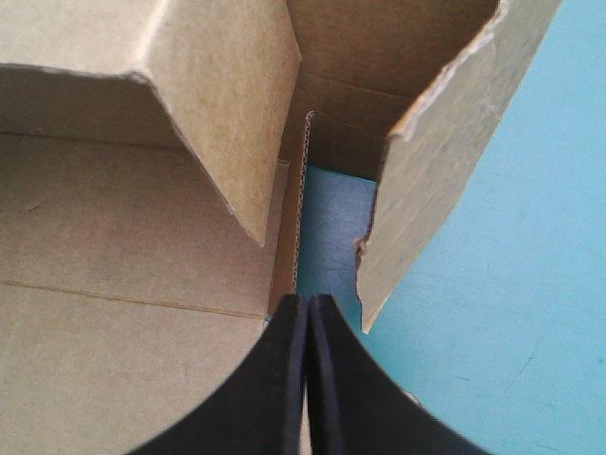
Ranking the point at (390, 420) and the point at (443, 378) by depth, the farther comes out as the point at (443, 378).
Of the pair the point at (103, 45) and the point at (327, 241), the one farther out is the point at (327, 241).
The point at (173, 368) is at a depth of 271 mm.
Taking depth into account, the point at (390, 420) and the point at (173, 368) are 230 mm apart.
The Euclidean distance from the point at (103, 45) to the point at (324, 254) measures 199 mm.
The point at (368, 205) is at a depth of 289 mm.
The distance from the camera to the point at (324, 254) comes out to 284 mm.
